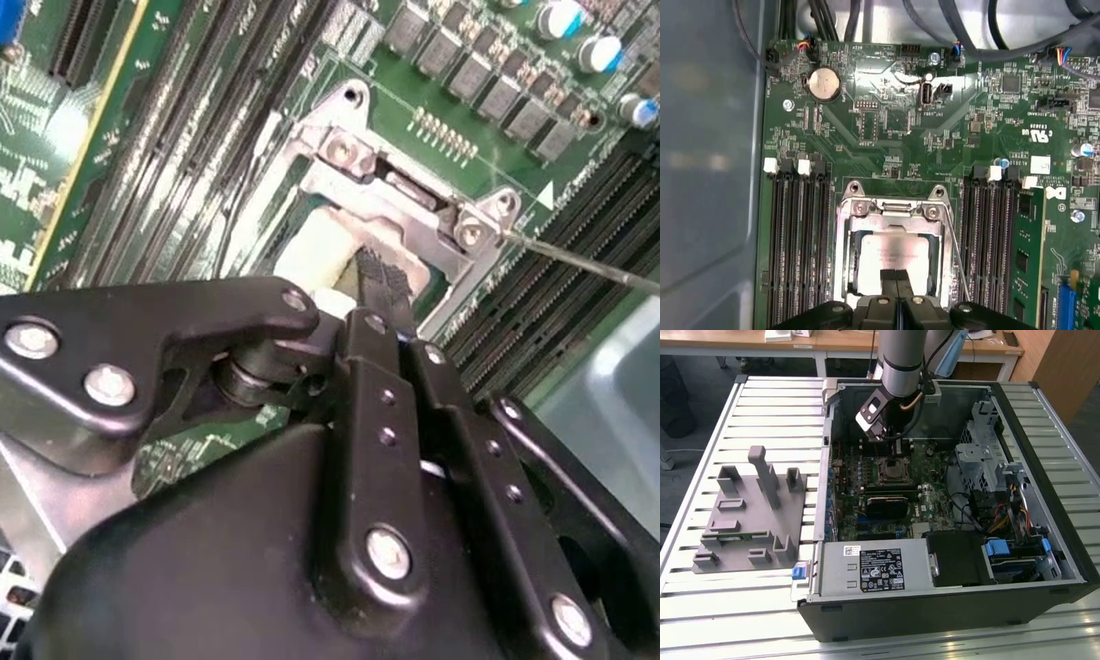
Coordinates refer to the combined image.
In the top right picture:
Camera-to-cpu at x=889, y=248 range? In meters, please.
0.172 m.
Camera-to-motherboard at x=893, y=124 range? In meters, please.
0.180 m.
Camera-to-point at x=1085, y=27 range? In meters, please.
0.164 m.
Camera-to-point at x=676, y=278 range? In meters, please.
0.112 m.
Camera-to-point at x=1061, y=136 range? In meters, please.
0.179 m.
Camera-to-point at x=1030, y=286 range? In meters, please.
0.153 m.
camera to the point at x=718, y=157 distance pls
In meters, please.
0.136 m.
